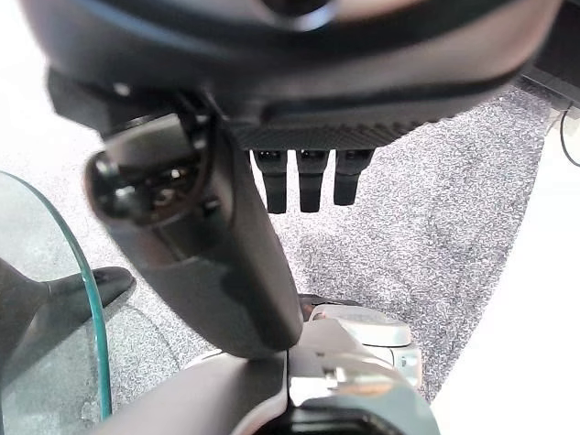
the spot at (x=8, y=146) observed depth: 835 mm
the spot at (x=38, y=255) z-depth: 720 mm
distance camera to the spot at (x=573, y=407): 511 mm
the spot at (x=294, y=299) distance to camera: 95 mm
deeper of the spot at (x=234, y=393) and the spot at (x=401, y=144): the spot at (x=401, y=144)
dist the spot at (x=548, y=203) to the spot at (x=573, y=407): 410 mm
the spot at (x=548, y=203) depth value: 615 mm
